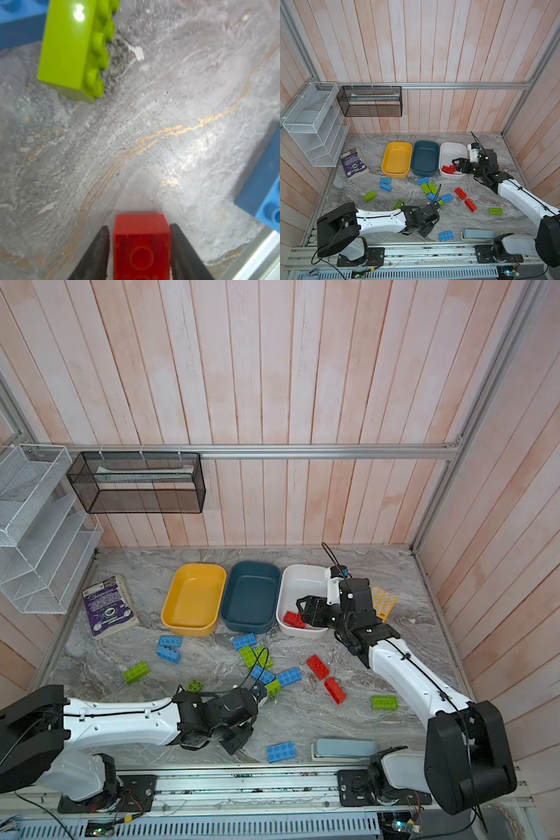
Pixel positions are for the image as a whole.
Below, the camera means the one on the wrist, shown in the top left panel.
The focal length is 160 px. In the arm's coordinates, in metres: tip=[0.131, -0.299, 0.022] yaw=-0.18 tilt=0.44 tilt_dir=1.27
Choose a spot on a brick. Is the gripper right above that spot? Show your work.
Brick: pixel (141, 247)
Where the gripper would land: (137, 235)
Offset right in the image ≈ 0.001 m
Offset up in the image ≈ 0.002 m
Image right, in the arm's axes = (cos(yaw), sin(yaw)) = (cos(-0.18), sin(-0.18)) = (0.984, -0.179)
Image up, in the arm's axes = (-sin(yaw), cos(yaw)) = (0.179, 0.984)
Move = offset right × image right + offset up × image up = 0.001 × (0.984, -0.179) + 0.002 × (0.179, 0.984) = (0.001, 0.002) m
Target = tip + move = (0.131, -0.299) + (0.001, 0.002) = (0.132, -0.297) m
Distance to move = √(0.001² + 0.002²) = 0.002 m
Lined up (within 0.02 m)? 0.002 < 0.02, so yes
